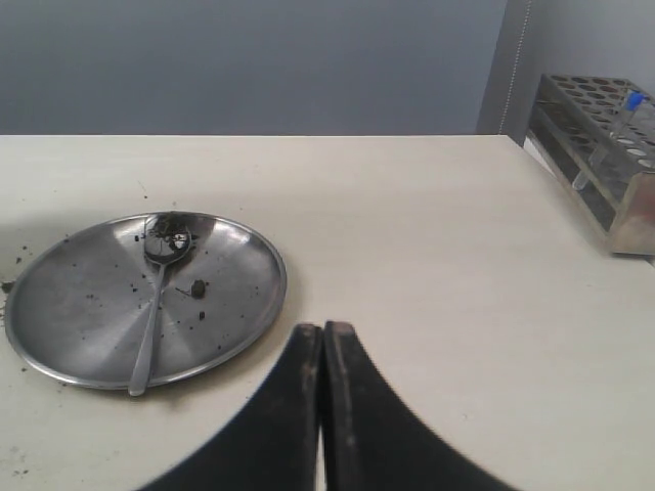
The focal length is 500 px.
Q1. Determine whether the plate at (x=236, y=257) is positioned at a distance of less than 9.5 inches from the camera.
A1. No.

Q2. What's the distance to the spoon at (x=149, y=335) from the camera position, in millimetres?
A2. ~360 millimetres.

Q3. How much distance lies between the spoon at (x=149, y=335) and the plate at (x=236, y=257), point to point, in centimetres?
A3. ~10.3 centimetres.

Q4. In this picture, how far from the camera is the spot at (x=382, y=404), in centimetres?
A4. ~8.1 centimetres.

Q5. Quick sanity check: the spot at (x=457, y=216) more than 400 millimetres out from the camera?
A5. Yes.

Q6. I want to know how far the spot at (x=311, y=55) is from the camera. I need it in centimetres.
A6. ~84.2 centimetres.

